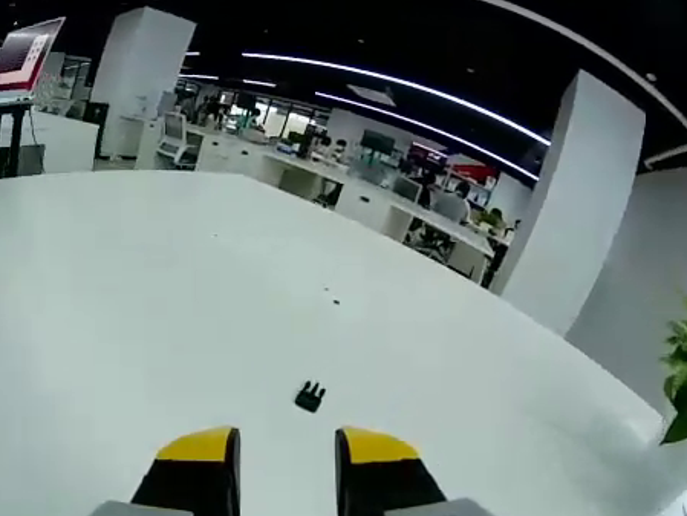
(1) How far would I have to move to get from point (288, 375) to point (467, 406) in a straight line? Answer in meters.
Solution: roughly 0.21 meters
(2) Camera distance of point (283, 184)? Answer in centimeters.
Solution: roughly 315 centimeters
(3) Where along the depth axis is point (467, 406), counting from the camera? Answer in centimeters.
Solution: roughly 32 centimeters
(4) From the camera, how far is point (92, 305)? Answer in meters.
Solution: roughly 0.23 meters
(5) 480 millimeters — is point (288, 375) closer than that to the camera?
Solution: yes
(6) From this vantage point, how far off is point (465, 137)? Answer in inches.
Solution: roughly 170 inches
